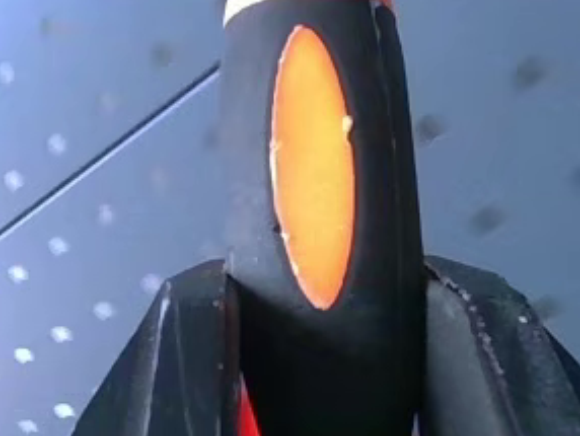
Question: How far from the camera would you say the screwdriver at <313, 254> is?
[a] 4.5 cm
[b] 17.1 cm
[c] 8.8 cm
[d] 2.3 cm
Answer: [c]

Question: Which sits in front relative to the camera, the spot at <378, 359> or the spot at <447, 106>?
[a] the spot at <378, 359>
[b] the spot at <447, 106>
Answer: [a]

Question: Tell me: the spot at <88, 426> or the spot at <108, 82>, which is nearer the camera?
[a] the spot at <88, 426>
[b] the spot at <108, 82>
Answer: [a]

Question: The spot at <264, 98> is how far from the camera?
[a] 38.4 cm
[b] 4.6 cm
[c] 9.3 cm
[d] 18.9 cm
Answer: [c]

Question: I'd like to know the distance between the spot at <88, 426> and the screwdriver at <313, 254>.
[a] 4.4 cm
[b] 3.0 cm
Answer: [b]

